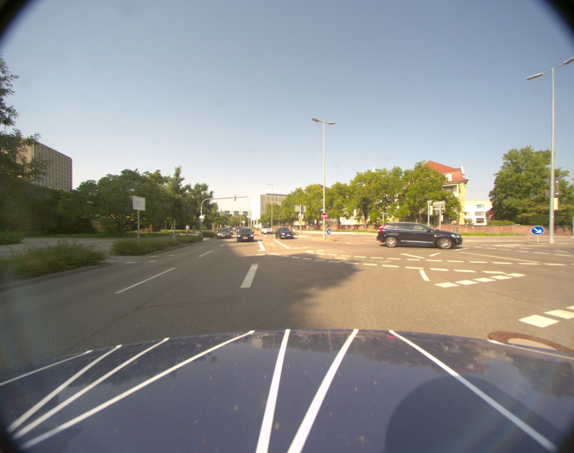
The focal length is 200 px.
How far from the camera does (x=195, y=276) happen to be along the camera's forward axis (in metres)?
6.94

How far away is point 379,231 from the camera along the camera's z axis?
43.9ft

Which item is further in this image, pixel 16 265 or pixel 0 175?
pixel 16 265

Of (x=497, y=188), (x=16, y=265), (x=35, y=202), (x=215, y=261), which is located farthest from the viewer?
(x=497, y=188)

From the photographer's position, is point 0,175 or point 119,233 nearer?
point 0,175

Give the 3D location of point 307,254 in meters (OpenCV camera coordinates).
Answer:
(1.09, 1.47, 11.57)

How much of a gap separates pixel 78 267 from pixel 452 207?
68255mm

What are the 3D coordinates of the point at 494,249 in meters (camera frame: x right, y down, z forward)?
(12.54, 1.25, 12.26)

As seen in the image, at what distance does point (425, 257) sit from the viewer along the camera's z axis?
9.88m

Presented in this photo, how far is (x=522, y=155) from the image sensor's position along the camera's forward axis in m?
52.6

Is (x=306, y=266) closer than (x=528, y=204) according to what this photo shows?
Yes

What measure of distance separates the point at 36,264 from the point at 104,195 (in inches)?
722

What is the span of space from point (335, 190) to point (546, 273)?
6179 cm

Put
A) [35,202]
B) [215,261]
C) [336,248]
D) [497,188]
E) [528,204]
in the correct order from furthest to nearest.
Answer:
[497,188]
[528,204]
[35,202]
[336,248]
[215,261]

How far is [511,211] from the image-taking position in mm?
63735

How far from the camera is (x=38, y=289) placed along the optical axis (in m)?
5.75

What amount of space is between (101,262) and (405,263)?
1270 cm

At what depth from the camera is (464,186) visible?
5869 centimetres

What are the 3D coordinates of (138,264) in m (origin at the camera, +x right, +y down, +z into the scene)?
(-6.98, 1.68, 9.42)

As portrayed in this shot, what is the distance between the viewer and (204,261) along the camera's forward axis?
32.6 feet

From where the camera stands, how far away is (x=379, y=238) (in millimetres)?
13280

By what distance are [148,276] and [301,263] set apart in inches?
227

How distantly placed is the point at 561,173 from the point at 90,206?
293ft
